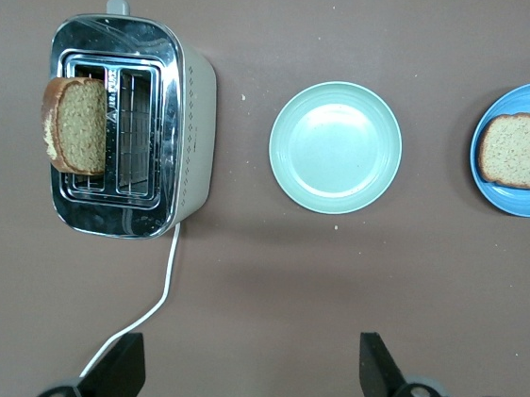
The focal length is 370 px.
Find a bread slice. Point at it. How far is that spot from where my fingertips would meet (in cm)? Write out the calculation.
Where the fingertips would meet: at (253, 340), depth ≈ 16.4 cm
Bread slice: at (73, 112), depth ≈ 38.0 cm
Ahead = object depth - fingertip depth = 38.0 - 16.4 = 21.6 cm
Right of the fingertips ≈ -20.3 cm
Down from the fingertips ≈ -15.6 cm
Straight-line distance = √(ahead² + right² + down²) = √(21.6² + (-20.3)² + (-15.6)²) = 33.5 cm
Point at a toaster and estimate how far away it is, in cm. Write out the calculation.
Position in the image: (158, 82)
Edge pixels: (132, 17), (132, 238)
Span in the image = 238 - 17 = 221 px
Actual span ≈ 24.3 cm
Distance from the camera = focal length · actual span / span in the image = 370 · 24.3 / 221 = 40.7 cm
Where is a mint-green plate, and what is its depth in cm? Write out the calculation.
Position in the image: (335, 140)
Edge pixels: (269, 148), (401, 148)
Span in the image = 401 - 269 = 132 px
Actual span ≈ 19.8 cm
Distance from the camera = focal length · actual span / span in the image = 370 · 19.8 / 132 = 55.5 cm
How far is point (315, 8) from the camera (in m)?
0.539
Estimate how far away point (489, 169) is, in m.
0.540
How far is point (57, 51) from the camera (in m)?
0.395
